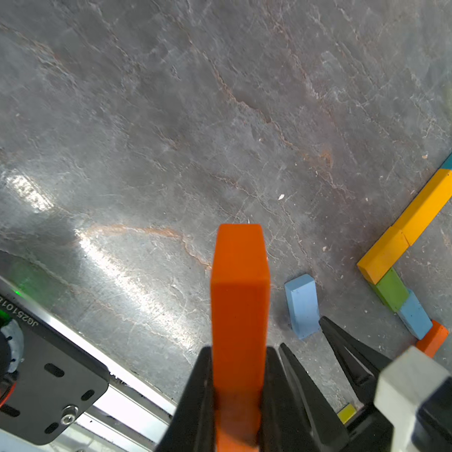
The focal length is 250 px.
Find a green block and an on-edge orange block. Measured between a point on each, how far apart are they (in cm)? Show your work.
Green block: pixel (392, 292), depth ≈ 30.7 cm
On-edge orange block: pixel (239, 275), depth ≈ 6.5 cm
Difference in the image plane ≈ 20.2 cm
Depth difference = 30.7 - 6.5 = 24.2 cm
Total distance = √(difference in the image plane² + depth difference²) = √(20.2² + 24.2²) = 31.5 cm
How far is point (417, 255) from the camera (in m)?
0.33
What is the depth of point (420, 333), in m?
0.35
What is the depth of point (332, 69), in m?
0.22
